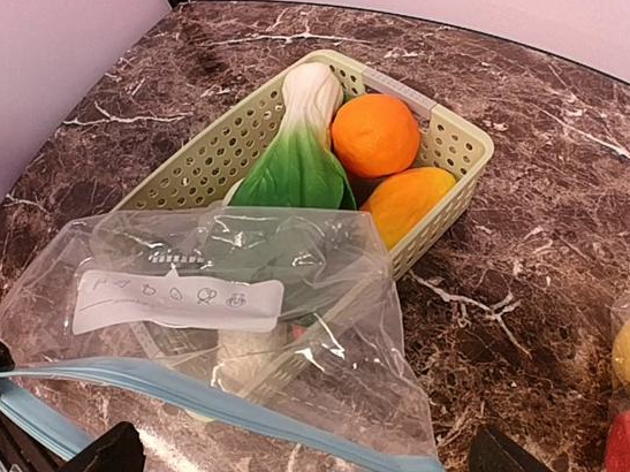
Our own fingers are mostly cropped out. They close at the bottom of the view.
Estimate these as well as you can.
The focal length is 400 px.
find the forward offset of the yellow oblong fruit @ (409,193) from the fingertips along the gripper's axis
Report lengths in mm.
around 224 mm
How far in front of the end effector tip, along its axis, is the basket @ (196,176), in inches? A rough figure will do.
around 12 in
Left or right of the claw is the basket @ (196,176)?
left
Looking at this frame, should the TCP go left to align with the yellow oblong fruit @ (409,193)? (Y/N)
N
